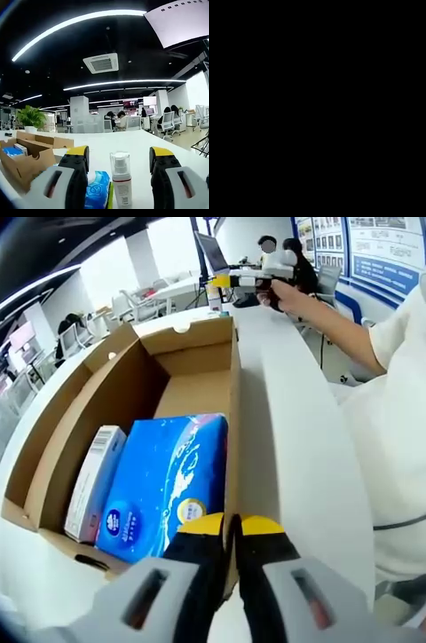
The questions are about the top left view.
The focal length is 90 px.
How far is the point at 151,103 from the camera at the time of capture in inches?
132.04

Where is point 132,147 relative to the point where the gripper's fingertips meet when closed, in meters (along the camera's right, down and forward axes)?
(0.128, 0.183, 0.335)

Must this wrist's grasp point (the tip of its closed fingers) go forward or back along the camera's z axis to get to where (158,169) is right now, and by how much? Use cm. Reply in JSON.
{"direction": "back", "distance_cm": 7.2}

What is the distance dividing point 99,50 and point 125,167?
105.51 inches

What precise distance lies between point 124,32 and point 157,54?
1425 mm

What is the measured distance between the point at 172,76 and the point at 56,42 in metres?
5.051

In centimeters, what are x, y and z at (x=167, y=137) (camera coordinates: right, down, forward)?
(215.2, 114.9, 252.2)

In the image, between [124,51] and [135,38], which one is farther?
[124,51]

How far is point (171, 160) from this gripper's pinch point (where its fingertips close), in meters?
0.075

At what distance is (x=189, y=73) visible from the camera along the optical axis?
2.920 m

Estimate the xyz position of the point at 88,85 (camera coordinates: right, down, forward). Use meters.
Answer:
(-0.738, -0.864, 4.121)

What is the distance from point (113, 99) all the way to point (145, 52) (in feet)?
10.349

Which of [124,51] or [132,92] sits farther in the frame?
[132,92]

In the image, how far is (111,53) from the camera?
7.135 ft

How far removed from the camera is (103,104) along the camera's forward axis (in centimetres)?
507.2

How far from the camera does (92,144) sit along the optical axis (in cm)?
60.4

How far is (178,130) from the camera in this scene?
2.699 metres

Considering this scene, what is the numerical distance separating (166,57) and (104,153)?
3410 mm

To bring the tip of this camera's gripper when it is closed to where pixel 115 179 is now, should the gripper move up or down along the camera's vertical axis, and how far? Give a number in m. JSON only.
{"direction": "down", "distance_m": 0.044}

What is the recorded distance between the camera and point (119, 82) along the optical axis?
4082mm

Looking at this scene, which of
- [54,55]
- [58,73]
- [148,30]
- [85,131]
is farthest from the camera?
[58,73]

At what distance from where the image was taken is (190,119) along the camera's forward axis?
284.3 cm

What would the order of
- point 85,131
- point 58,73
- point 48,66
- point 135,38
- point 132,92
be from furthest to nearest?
1. point 132,92
2. point 58,73
3. point 48,66
4. point 135,38
5. point 85,131

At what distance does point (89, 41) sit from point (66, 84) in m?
2.543

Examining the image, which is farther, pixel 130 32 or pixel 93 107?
pixel 93 107

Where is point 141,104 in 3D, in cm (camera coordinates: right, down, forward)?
(153.5, -1.2, 363.1)

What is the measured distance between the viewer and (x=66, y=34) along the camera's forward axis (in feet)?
5.081
